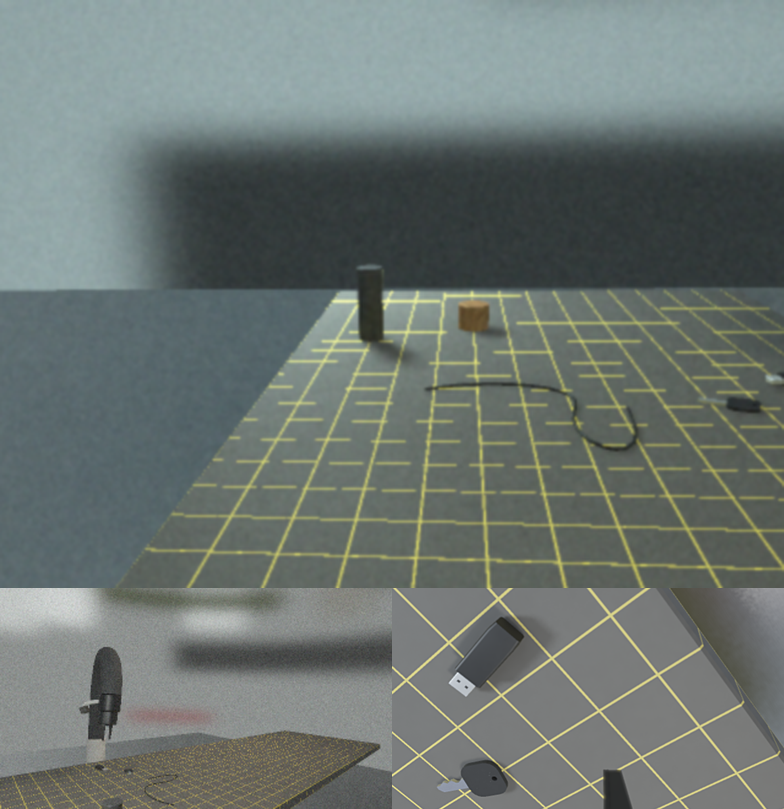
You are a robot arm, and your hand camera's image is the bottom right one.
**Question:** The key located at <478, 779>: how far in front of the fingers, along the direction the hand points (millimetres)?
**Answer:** That'd be 90 millimetres.

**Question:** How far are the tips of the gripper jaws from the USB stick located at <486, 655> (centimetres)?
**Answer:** I estimate 8.6 centimetres.

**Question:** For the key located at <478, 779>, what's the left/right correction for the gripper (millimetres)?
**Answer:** 45 millimetres left.

